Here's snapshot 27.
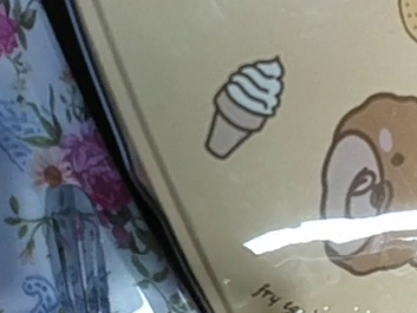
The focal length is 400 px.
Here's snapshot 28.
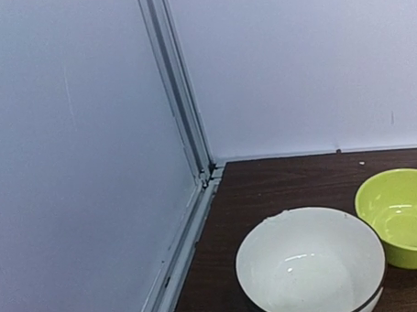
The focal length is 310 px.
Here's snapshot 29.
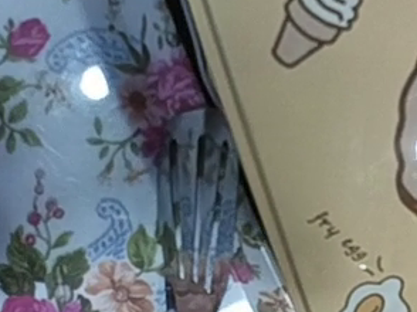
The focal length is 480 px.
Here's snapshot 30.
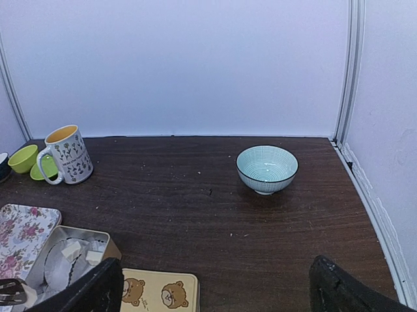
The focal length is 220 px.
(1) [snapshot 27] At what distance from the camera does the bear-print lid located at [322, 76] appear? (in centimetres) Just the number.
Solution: 8.6
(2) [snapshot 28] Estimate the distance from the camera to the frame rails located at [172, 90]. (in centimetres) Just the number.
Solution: 45.4
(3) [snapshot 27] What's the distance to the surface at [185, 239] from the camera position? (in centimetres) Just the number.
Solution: 9.0
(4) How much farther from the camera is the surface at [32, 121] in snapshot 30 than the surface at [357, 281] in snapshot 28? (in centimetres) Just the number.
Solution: 48.0
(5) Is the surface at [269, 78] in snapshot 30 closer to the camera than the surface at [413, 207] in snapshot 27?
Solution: no
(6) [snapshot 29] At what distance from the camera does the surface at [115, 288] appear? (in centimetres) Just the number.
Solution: 15.5
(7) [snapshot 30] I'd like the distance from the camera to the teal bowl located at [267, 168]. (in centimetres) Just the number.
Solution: 41.9
